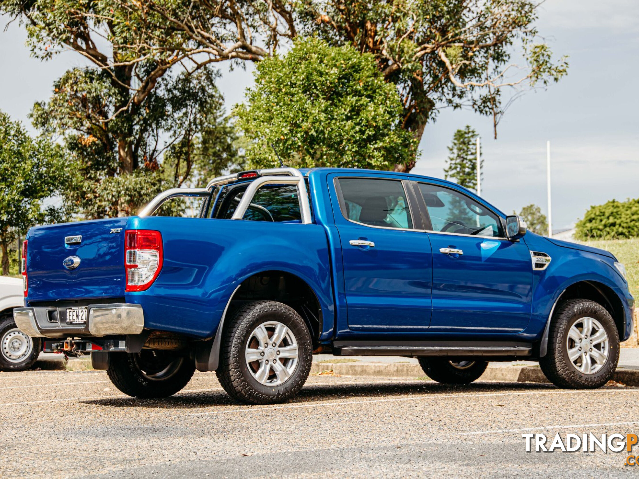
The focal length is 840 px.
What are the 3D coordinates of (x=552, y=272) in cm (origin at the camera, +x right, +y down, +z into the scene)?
(230, 33, 823)

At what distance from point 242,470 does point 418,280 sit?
11.6 feet

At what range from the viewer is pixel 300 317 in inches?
275

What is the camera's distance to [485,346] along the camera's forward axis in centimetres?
790

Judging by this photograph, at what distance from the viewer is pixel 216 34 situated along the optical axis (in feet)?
94.2

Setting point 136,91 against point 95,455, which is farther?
point 136,91

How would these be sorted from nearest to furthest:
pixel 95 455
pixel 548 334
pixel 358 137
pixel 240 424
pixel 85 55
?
pixel 95 455 < pixel 240 424 < pixel 548 334 < pixel 358 137 < pixel 85 55

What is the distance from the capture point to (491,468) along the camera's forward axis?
13.9ft

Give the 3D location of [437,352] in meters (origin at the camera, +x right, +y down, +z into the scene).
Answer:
(1.07, 1.02, 7.56)

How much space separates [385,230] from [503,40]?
20.9 m

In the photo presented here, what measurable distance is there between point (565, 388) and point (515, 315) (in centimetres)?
101

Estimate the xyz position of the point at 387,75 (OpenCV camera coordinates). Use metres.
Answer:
(2.26, -5.43, 27.61)

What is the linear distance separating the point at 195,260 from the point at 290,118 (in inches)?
744

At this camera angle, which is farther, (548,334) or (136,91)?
(136,91)

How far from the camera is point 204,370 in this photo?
6.60m

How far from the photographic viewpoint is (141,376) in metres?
7.67

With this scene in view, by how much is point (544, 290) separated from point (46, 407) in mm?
4736

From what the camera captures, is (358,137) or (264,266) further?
(358,137)

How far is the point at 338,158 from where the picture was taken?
25229 millimetres

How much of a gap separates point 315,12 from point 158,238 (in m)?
22.4

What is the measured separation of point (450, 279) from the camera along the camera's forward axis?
764 cm

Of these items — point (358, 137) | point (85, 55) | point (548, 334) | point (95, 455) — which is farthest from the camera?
point (85, 55)

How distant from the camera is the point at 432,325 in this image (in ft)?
24.8
